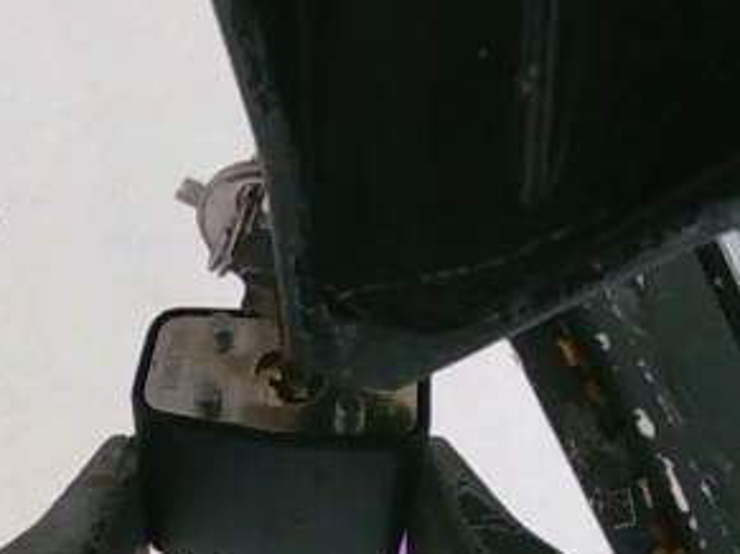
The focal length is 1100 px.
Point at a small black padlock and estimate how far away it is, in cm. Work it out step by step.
Location: (275, 453)
Edges: (137, 416), (410, 487)
Apparent span = √((410 - 137)² + (487 - 416)²) = 282 px
Real span ≈ 3.3 cm
Distance from the camera = focal length × real span / apparent span = 1100 × 3.3 / 282 = 12.9 cm
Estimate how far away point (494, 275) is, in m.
0.10
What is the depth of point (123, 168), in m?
0.31
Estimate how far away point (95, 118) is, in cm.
30.6
